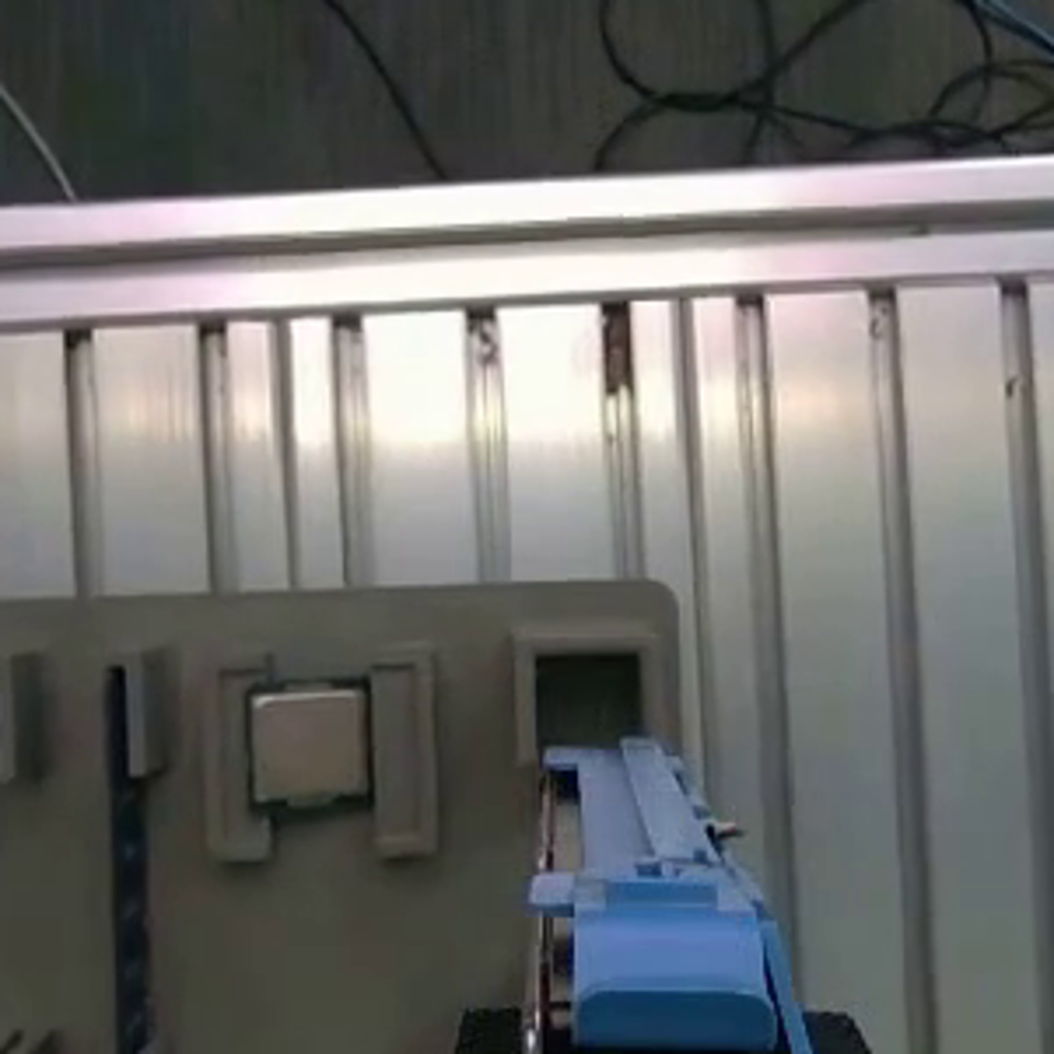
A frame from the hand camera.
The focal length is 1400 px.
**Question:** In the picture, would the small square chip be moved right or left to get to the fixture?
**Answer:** Left

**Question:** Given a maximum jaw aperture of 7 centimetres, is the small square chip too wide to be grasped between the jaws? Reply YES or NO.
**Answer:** NO

